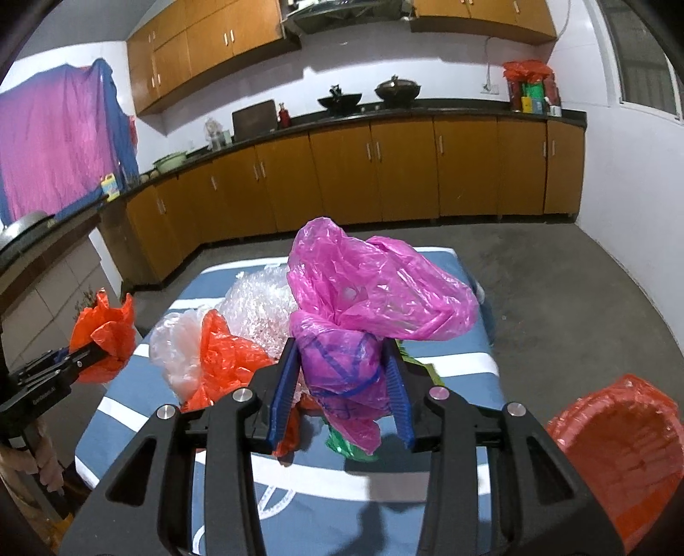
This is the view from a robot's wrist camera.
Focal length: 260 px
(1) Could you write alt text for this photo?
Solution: A gripper holds up a crumpled plastic bag above a striped surface in a kitchen with wooden cabinets.
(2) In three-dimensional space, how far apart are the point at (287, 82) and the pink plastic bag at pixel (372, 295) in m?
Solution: Taking depth into account, the point at (287, 82) and the pink plastic bag at pixel (372, 295) are 2.30 metres apart.
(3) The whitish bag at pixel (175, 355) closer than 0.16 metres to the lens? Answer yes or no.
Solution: no
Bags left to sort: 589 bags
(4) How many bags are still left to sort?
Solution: There are 589 bags left to sort.
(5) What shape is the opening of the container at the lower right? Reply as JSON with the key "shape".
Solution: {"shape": "round"}
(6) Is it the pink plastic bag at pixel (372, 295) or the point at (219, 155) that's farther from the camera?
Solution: Of the pink plastic bag at pixel (372, 295) and the point at (219, 155), the one sitting further away is the point at (219, 155).
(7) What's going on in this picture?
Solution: In a kitchen, a black gripper with blue pads is holding a plastic bag over a blue and white striped surface where more bags are piled, while another gripper at the left holds a bag too.
